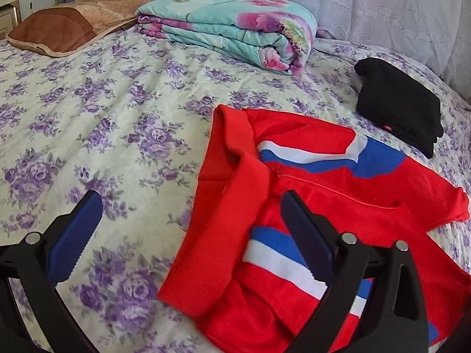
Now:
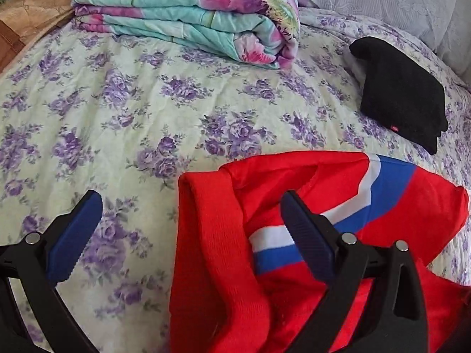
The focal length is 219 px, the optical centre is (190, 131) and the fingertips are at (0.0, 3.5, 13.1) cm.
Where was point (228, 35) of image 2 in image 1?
[254, 47]
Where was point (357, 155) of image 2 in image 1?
[345, 129]
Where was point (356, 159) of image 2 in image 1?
[343, 130]
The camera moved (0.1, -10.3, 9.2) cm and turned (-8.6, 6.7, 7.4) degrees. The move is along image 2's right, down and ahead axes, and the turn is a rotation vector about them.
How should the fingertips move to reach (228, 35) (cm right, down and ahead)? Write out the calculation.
In image 1: (254, 47)
Lens distortion: too large to triangulate
Depth ~ 30.6 cm
Right of the camera ~ 5.7 cm
Down from the camera ~ -14.7 cm
From the fingertips = (right, down, depth) - fingertips = (5.7, -14.7, 30.6) - (0.0, 3.5, 13.1) = (5.7, -18.2, 17.5) cm
Is that point where the fingertips would close? no
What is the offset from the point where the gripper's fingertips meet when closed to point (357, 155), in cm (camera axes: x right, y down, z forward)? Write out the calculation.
In image 1: (345, 129)
Lens distortion: too large to triangulate
Depth ~ 20.0 cm
Right of the camera ~ 19.5 cm
Down from the camera ~ 2.8 cm
From the fingertips = (right, down, depth) - fingertips = (19.5, 2.8, 20.0) - (0.0, 3.5, 13.1) = (19.5, -0.7, 6.9) cm
Is that point where the fingertips would close? no
